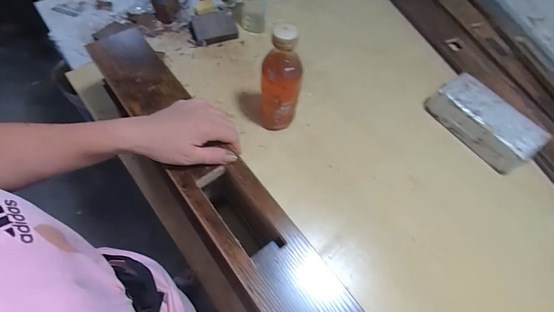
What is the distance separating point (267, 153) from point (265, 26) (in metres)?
0.35

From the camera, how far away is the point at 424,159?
0.58 m

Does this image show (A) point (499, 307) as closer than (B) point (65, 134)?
No

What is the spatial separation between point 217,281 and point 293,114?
12.57 inches

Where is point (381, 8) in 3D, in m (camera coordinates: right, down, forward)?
(0.296, -0.416, 0.798)

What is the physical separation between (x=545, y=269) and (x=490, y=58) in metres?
0.50

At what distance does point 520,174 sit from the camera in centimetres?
56.9

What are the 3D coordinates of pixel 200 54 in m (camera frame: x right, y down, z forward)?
(-0.177, -0.233, 0.651)

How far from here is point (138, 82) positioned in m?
0.42

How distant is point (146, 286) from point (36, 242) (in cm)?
16.5

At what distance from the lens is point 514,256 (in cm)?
50.5

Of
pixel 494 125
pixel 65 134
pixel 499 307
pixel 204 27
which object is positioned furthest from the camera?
pixel 204 27

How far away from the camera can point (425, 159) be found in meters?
0.58

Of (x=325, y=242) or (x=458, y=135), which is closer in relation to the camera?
(x=325, y=242)

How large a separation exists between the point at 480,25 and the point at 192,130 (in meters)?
0.83

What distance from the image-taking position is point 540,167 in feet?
1.87

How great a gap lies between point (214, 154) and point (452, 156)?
0.50 metres

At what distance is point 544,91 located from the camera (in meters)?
0.66

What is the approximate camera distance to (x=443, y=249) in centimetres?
48.8

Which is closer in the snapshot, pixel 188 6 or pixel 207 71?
pixel 207 71

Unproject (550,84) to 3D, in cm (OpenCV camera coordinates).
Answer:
(64.6, -16.8, 66.7)

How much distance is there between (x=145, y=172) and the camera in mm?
507

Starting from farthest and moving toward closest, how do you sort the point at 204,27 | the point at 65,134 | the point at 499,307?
the point at 204,27, the point at 499,307, the point at 65,134
